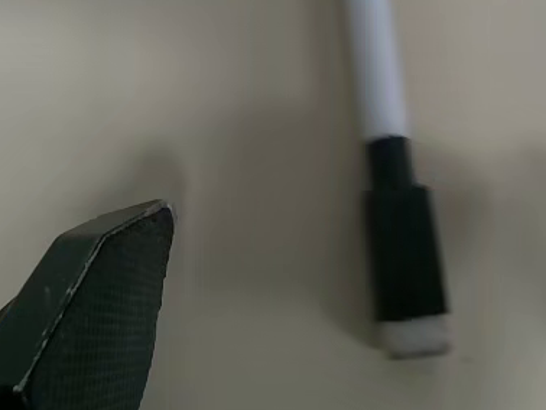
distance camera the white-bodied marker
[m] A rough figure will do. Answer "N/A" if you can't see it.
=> 0.11 m
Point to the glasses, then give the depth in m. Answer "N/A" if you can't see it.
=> N/A
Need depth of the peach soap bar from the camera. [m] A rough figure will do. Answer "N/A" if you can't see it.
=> N/A
